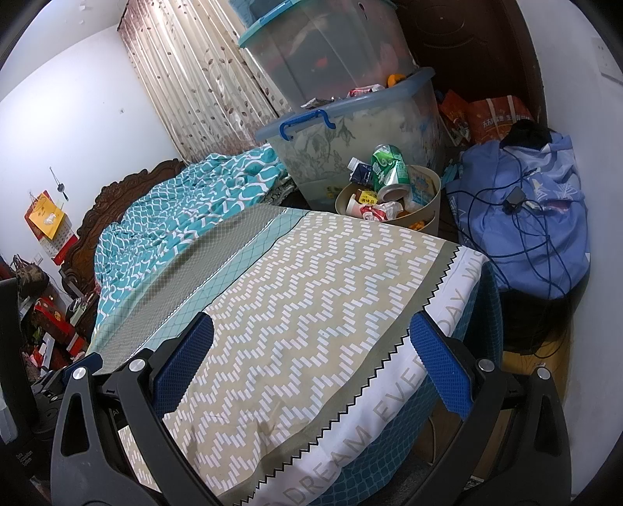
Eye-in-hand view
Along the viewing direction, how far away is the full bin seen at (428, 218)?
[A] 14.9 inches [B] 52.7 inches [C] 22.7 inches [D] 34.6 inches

[A]

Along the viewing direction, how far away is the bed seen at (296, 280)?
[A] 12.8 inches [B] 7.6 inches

[A]

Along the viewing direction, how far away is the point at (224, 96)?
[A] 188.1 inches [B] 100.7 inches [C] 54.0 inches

[C]

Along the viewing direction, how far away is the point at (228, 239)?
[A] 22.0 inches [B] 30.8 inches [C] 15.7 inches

[A]

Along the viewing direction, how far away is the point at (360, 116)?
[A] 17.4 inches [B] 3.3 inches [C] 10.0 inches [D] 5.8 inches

[A]

